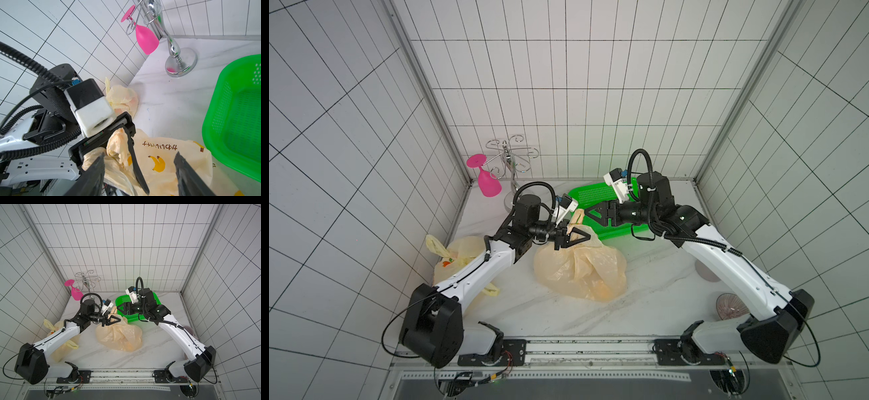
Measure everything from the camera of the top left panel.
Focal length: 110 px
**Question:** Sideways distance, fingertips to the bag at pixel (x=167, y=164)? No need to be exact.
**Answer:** 0.05 m to the right

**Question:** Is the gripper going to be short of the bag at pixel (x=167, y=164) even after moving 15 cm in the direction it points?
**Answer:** no

